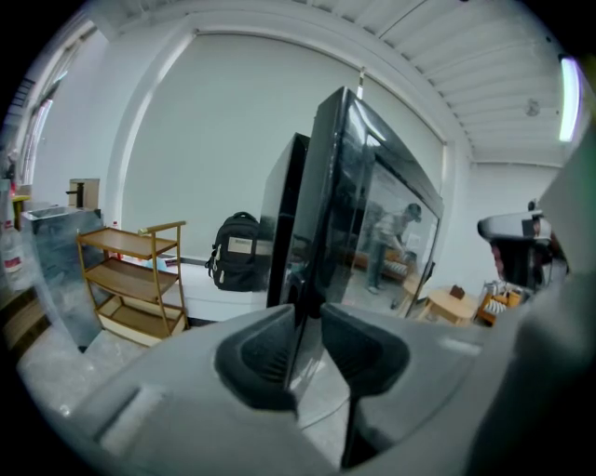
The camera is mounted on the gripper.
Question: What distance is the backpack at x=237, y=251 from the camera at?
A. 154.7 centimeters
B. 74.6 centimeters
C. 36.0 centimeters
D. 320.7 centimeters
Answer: B. 74.6 centimeters

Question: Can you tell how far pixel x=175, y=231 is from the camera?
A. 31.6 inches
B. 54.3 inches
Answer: A. 31.6 inches

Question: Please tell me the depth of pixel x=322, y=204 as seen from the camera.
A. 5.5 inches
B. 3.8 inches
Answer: B. 3.8 inches

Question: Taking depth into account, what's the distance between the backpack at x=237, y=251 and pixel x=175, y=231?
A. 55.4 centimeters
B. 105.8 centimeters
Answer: A. 55.4 centimeters

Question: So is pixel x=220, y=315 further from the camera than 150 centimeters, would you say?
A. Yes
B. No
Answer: B. No

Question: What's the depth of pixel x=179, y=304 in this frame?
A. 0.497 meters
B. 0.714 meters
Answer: B. 0.714 meters

